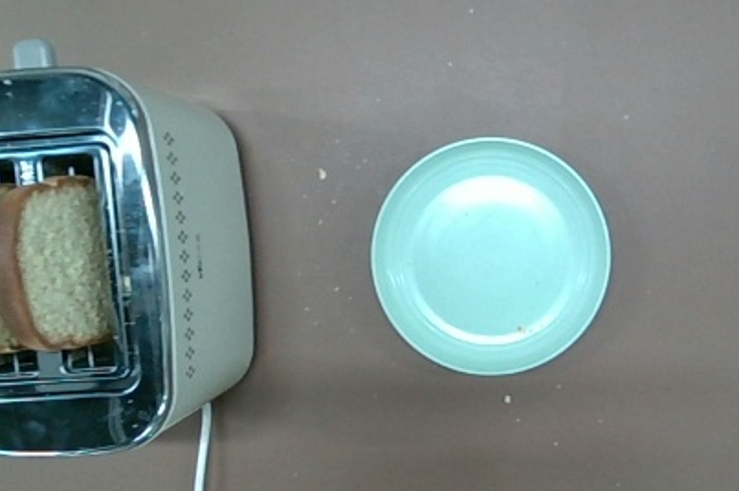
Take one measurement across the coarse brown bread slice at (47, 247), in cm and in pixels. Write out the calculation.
Real size ~ 10.0 cm
Opposite edges: (40, 182), (59, 348)
Apparent size = sqrt((59 - 40)**2 + (348 - 182)**2) = 167 px
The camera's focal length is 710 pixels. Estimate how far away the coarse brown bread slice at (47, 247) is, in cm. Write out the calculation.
Distance = focal length * real size / apparent size = 710 * 10.0 / 167 = 42.5 cm
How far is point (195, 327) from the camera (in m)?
0.492
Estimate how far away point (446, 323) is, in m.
0.612
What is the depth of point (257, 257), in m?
0.622
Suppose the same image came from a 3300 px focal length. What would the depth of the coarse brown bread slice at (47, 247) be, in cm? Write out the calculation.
Distance = focal length * real size / apparent size = 3300 * 10.0 / 167 = 197.6 cm
